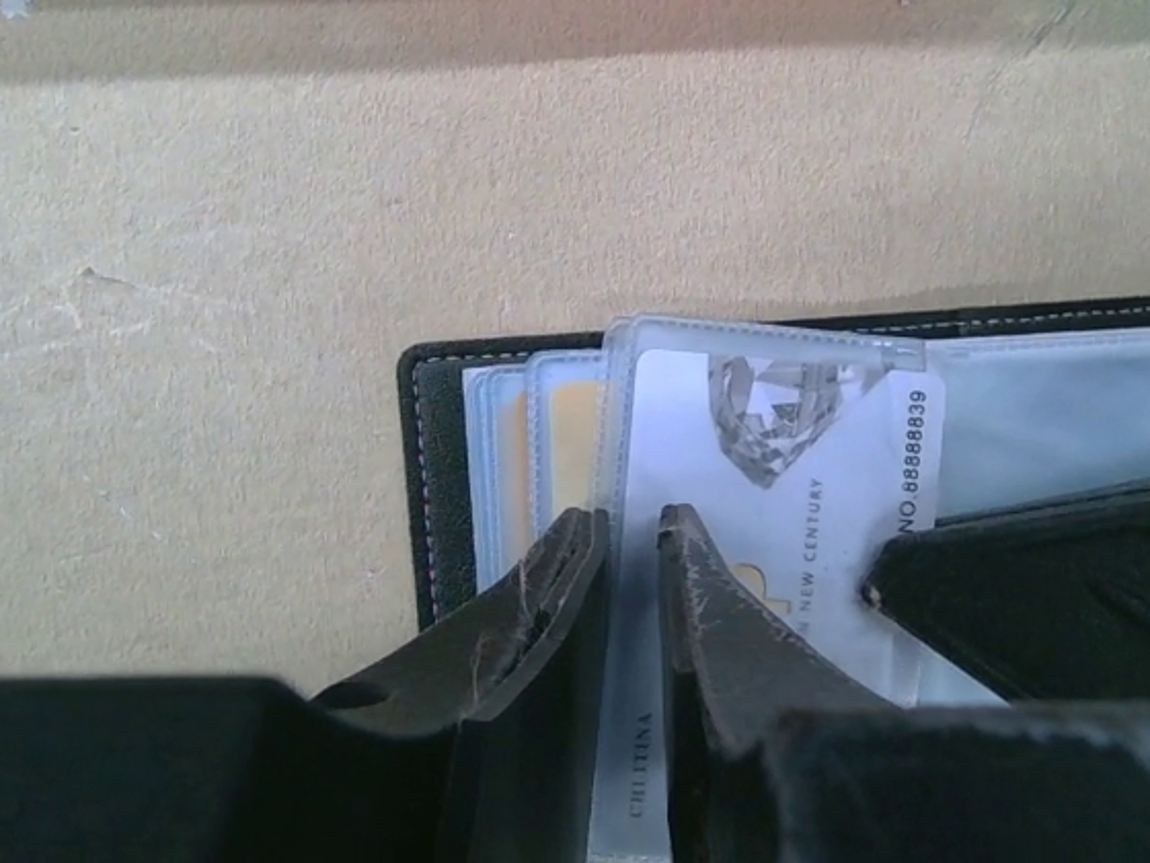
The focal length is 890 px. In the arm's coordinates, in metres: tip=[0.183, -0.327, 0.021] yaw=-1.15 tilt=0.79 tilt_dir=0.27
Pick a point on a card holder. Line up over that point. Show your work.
Card holder: pixel (436, 360)
Going straight down, the gripper lands at: (621, 508)
Gap right in the picture ~ -0.033 m
Gap up in the picture ~ 0.028 m
Picture right, in the arm's axes = (cos(yaw), sin(yaw)) = (cos(-1.15), sin(-1.15)) = (0.408, -0.913)
Picture up, in the arm's axes = (-sin(yaw), cos(yaw)) = (0.913, 0.408)
Move = gap right * picture right + gap up * picture up = -0.033 * (0.408, -0.913) + 0.028 * (0.913, 0.408) = (0.012, 0.042) m
New position = tip + move = (0.183, -0.327) + (0.012, 0.042) = (0.195, -0.285) m
Length of the move = sqrt(0.012**2 + 0.042**2) = 0.044 m
Lined up already (within 0.02 m)? 0.044 >= 0.02, so no
